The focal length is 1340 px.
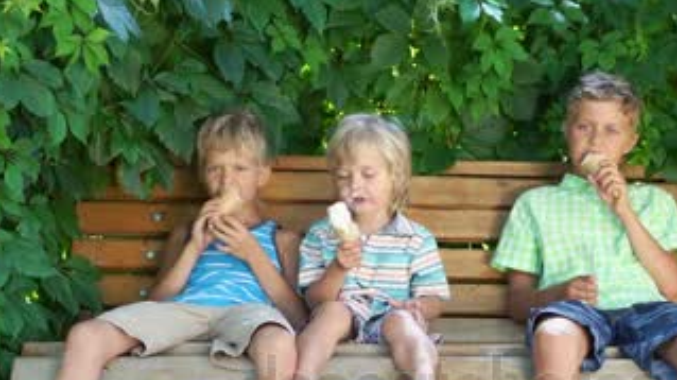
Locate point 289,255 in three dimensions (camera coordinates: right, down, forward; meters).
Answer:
(-0.14, 0.20, 4.01)

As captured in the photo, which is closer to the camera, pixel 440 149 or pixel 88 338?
pixel 88 338

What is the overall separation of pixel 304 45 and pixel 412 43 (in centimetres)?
37

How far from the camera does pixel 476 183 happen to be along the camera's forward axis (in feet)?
13.6

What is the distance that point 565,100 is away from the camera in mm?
4152

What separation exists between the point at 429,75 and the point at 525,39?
1.20 ft

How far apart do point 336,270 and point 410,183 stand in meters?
0.55

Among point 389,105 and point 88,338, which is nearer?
point 88,338

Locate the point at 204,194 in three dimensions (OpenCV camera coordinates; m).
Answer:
(-0.40, 0.01, 4.12)

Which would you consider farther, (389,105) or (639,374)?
(389,105)

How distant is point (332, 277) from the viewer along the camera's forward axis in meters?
3.69

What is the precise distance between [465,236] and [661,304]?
0.72 m

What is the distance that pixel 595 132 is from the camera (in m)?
3.85

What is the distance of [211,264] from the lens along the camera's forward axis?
3934mm

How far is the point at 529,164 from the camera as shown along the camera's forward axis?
13.7 ft

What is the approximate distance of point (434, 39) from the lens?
4.10m

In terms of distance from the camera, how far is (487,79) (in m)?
4.09

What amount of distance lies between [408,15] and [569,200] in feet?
2.44

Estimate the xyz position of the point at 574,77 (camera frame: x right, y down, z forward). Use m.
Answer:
(0.74, -0.35, 4.18)

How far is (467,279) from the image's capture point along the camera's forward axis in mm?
4106

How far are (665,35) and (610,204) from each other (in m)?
0.64
